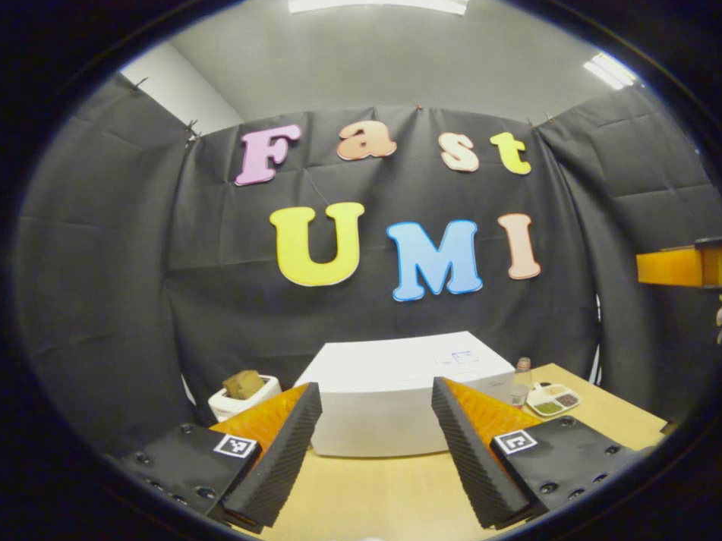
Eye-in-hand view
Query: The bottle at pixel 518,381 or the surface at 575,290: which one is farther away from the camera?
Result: surface at 575,290
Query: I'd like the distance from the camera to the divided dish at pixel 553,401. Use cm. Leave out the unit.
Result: 44.2
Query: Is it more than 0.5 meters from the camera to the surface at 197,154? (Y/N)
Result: Y
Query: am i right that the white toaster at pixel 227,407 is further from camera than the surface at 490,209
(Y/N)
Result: N
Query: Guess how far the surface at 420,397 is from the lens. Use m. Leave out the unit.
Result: 0.381
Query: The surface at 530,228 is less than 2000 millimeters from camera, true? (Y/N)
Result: Y
